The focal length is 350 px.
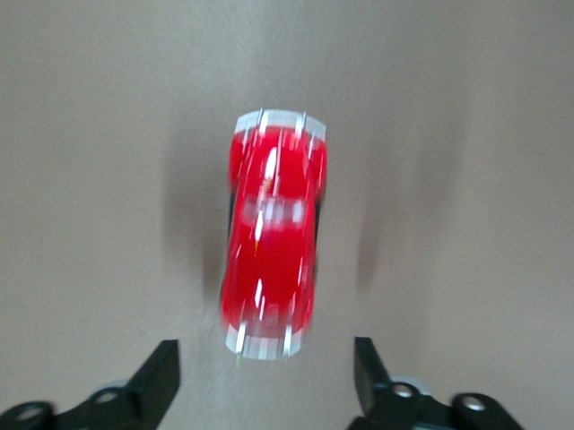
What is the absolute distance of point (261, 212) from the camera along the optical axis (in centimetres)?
12.0

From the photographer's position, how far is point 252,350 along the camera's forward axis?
0.126m

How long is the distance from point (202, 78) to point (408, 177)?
10.7 centimetres

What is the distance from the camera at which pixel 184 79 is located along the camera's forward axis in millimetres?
157

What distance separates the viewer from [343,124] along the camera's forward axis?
0.534 ft

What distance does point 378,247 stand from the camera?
17.2cm

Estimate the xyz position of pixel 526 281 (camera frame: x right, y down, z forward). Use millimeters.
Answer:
(122, 32, 177)

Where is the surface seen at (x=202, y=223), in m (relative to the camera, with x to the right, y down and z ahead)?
(-0.042, 0.002, 0.166)

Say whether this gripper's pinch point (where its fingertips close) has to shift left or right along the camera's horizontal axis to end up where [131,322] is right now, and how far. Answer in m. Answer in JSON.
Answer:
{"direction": "left", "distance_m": 0.068}

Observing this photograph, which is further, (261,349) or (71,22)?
(71,22)

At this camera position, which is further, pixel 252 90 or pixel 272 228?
pixel 252 90

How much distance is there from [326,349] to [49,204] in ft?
0.498

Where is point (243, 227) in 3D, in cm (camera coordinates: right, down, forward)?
(-1.6, 0.3, 12.2)

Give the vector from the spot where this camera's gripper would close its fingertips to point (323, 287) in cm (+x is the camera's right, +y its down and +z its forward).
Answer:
(2.7, -2.8, 0.9)

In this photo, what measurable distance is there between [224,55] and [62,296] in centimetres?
13.9

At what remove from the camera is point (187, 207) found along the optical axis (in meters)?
0.165

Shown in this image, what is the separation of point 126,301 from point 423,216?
0.499ft

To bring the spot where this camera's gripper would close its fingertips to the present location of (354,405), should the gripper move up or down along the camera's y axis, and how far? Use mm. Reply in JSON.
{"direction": "down", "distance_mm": 37}

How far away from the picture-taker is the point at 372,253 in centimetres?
17.2

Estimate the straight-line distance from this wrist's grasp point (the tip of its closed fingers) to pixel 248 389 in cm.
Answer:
3.3

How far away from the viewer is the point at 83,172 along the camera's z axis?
0.160 meters

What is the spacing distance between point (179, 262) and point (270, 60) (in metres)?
0.104

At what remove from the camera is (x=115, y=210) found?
163mm

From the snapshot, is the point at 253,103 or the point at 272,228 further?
the point at 253,103

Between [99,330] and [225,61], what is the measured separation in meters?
0.144
